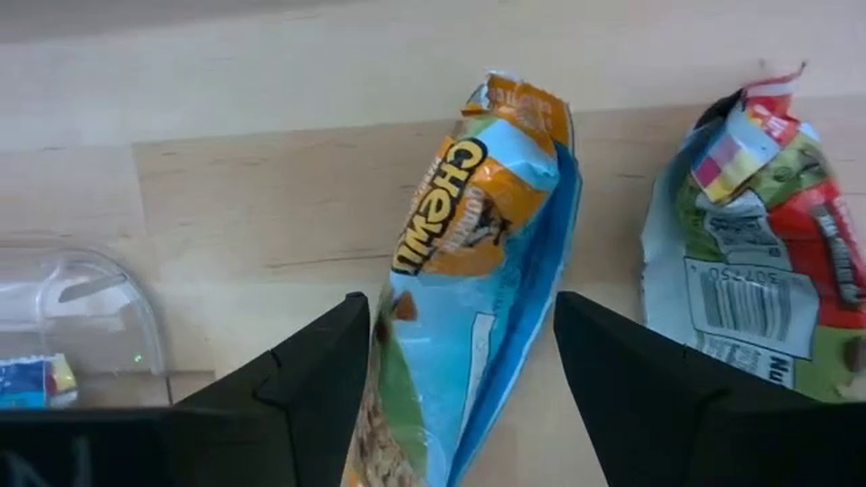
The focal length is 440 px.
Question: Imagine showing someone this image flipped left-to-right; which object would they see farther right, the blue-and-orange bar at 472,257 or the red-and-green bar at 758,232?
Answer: the blue-and-orange bar

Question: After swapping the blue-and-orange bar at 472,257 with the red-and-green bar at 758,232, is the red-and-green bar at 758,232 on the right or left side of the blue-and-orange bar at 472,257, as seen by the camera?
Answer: left

